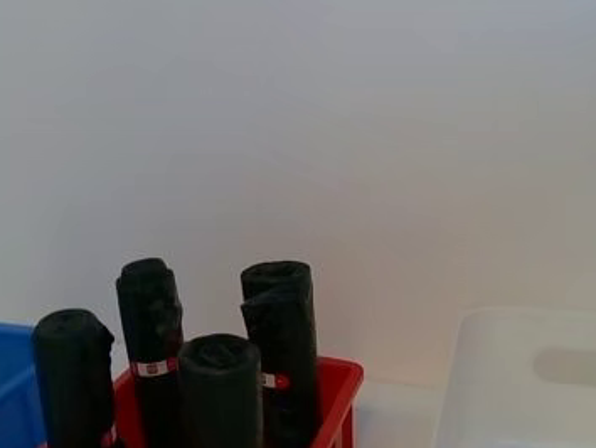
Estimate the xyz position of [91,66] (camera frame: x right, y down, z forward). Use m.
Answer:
(-0.183, -0.140, 0.620)

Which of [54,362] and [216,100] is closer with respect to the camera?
[54,362]

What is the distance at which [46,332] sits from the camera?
14.54 inches

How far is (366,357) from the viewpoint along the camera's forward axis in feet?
2.02

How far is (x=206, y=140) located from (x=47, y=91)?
0.538ft

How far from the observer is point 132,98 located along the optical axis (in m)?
0.62

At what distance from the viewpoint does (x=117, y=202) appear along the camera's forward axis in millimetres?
656

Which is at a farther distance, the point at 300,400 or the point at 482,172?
the point at 482,172

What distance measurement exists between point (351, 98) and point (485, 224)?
5.91 inches

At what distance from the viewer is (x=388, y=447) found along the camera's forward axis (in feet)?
1.69

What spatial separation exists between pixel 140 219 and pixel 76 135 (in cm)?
9.8

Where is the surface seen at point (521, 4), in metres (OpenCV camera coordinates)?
(0.161, -0.158, 0.479)

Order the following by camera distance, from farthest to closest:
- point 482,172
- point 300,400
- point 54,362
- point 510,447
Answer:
point 482,172, point 510,447, point 300,400, point 54,362

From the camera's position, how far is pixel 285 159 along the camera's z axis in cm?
58.0

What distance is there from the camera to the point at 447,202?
54.2cm

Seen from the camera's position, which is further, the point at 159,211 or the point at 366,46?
the point at 159,211

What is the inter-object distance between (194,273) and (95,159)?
5.61 inches

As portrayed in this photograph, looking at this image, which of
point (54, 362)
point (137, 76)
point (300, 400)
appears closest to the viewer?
point (54, 362)

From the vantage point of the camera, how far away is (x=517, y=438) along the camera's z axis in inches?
19.46

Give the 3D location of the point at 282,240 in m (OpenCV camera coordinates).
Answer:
(-0.014, 0.015, 0.606)

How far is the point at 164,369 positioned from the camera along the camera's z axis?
1.546 ft

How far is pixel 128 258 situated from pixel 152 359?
225 millimetres

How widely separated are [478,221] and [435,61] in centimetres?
13.1
